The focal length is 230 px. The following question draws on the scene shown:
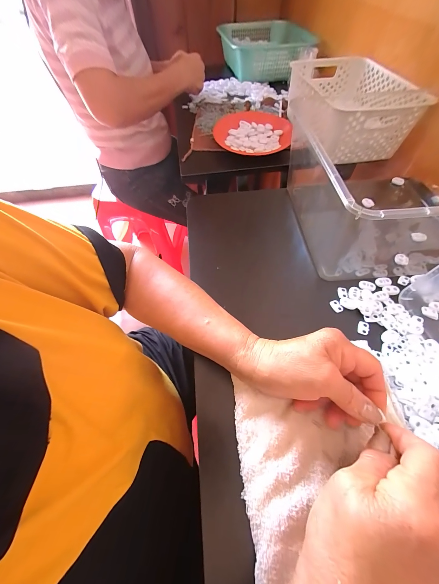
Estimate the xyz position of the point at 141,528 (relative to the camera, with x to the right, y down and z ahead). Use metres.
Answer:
(-0.076, 0.229, 0.221)

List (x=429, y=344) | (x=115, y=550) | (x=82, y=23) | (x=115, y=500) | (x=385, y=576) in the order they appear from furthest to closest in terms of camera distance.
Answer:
(x=82, y=23) > (x=429, y=344) > (x=115, y=550) > (x=115, y=500) > (x=385, y=576)

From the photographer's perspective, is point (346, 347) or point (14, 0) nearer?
point (346, 347)

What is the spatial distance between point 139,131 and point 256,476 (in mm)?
839

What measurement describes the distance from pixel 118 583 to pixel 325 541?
0.177 meters

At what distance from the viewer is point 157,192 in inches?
30.57

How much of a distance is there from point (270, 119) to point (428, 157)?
354mm

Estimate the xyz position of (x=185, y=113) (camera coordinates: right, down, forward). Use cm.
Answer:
(-9.9, -52.9, 67.4)

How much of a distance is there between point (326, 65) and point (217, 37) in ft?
1.450

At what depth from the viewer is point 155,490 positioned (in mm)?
247

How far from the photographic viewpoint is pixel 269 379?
20.6 cm

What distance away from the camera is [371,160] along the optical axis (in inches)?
20.74

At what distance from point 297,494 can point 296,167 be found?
58.6cm

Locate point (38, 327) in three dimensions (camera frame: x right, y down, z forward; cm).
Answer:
(-13.7, 2.7, 17.2)

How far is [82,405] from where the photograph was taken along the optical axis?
6.95 inches

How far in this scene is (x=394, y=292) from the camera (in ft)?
1.086

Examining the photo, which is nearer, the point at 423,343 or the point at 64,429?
the point at 64,429

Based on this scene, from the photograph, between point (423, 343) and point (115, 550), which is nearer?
point (115, 550)

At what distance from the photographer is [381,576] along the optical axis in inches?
4.88

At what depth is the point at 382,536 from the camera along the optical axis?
0.126 meters

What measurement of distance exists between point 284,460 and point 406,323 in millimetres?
236

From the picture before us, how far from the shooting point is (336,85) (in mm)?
647

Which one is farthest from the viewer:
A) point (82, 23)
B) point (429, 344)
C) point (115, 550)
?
point (82, 23)
